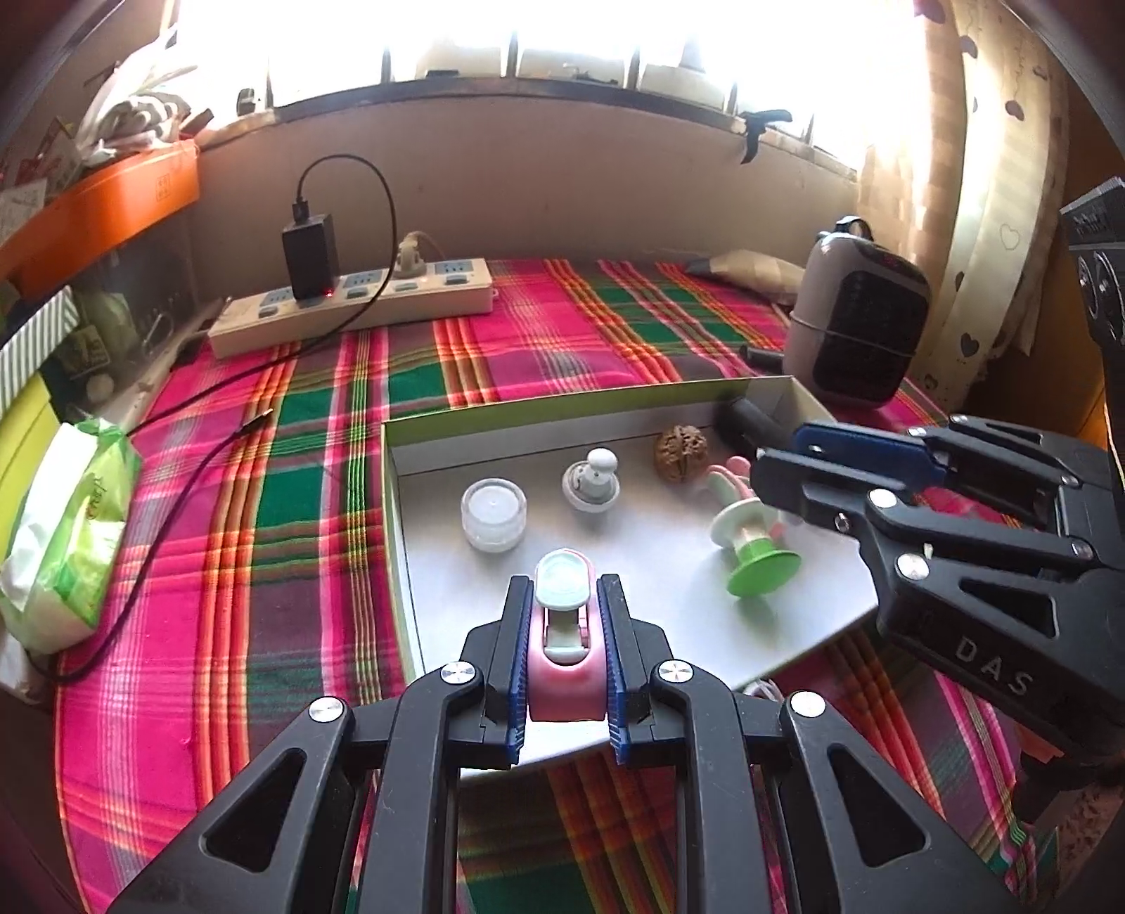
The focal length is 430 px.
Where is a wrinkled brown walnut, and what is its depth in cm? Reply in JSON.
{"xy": [680, 453], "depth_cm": 20.0}
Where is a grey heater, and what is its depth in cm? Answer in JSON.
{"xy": [853, 316], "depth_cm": 23.4}
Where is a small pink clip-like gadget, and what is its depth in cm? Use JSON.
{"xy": [566, 675], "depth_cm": 8.6}
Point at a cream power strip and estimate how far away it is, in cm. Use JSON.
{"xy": [351, 301], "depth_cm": 29.0}
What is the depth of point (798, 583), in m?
0.18
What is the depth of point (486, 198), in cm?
40.3
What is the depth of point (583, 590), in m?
0.10
